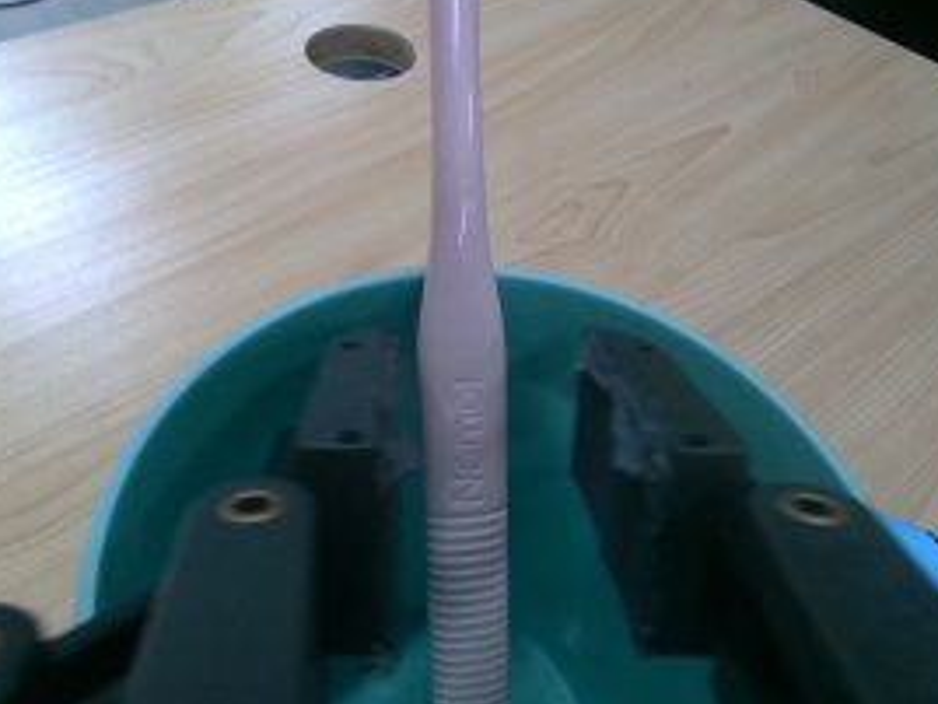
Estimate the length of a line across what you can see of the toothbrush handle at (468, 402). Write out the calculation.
True size: about 1.1 cm
Edges: (422, 403), (506, 402)
Apparent size = sqrt((506 - 422)^2 + (403 - 402)^2) = 84 px
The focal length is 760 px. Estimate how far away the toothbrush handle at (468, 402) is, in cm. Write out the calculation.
Depth = focal length * true size / apparent size = 760 * 1.1 / 84 = 10.0 cm
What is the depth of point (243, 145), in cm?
28.6
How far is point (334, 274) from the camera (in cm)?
24.8
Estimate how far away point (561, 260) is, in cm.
26.3
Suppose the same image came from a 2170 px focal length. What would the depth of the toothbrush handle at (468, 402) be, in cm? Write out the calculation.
Depth = focal length * true size / apparent size = 2170 * 1.1 / 84 = 28.4 cm
